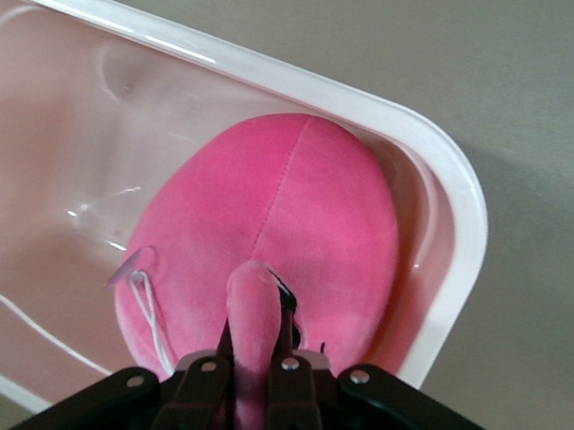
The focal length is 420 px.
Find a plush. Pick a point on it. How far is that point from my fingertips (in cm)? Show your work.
Where the fingertips would meet: at (259, 331), depth ≈ 16.4 cm
Plush: at (285, 195), depth ≈ 19.3 cm
Ahead = object depth - fingertip depth = 19.3 - 16.4 = 2.9 cm
Right of the fingertips ≈ 1.0 cm
Down from the fingertips ≈ -5.3 cm
Straight-line distance = √(ahead² + right² + down²) = √(2.9² + 1.0² + (-5.3)²) = 6.1 cm
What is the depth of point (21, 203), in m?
0.333
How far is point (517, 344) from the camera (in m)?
0.313
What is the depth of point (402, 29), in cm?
29.2
